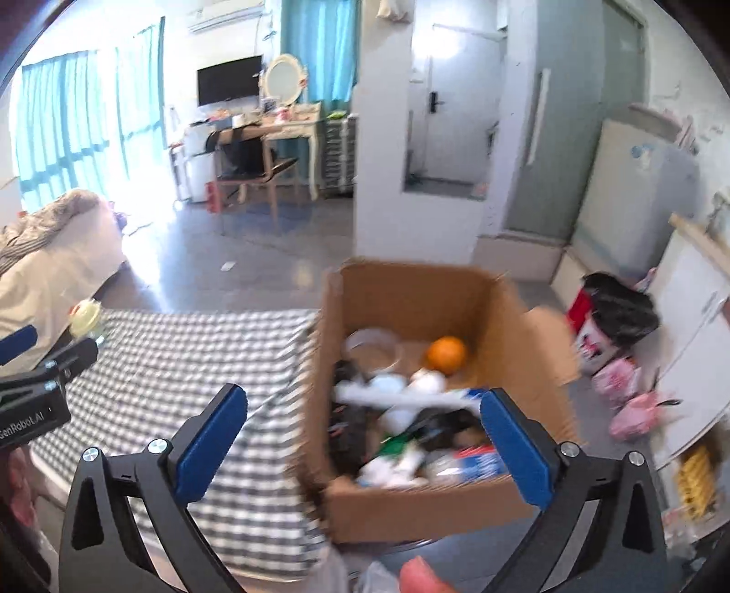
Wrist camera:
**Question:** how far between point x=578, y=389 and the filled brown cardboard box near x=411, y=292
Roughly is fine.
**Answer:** 41 inches

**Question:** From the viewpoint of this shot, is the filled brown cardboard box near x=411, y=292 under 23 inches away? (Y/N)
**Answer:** Y

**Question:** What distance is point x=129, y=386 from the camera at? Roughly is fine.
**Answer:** 12 inches

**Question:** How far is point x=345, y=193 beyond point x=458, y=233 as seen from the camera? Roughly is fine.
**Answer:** 40 inches

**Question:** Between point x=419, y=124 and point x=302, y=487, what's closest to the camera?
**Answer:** point x=302, y=487

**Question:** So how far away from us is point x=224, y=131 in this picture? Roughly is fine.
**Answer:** 49 inches

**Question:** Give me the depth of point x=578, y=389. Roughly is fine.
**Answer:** 36 inches

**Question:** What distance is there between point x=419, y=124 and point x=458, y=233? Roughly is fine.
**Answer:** 83 inches

